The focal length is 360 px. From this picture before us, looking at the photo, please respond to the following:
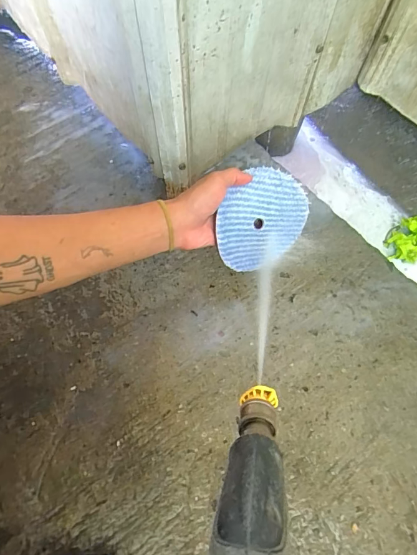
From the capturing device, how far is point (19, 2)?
0.618m

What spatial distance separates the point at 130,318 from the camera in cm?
54.9

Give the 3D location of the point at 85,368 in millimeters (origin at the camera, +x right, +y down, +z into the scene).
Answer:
(-177, 130, 523)

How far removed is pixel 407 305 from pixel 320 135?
44.9 centimetres

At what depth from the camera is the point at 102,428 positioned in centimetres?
49.7

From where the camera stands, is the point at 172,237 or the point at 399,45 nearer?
the point at 172,237

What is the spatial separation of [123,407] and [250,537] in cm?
39.7

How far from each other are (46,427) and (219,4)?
1.848 feet

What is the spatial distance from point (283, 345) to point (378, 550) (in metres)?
0.266

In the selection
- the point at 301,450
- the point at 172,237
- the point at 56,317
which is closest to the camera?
the point at 172,237

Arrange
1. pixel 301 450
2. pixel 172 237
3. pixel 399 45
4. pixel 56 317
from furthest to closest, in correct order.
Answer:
1. pixel 399 45
2. pixel 56 317
3. pixel 301 450
4. pixel 172 237

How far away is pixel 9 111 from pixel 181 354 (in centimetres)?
57.9

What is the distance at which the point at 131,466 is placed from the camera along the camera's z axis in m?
0.476

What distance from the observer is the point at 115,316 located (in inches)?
21.66

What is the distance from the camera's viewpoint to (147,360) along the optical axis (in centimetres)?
52.9

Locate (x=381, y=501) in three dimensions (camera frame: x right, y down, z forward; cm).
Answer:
(21.8, 28.3, 45.6)

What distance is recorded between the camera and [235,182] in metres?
0.436

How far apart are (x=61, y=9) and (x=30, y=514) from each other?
0.675m

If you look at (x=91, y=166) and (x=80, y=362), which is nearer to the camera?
(x=80, y=362)

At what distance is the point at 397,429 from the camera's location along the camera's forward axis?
0.488 meters

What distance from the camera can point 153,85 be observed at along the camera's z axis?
0.423 metres

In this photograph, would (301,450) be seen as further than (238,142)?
No

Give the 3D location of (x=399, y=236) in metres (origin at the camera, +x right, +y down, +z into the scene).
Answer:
(0.372, -0.080, 0.697)
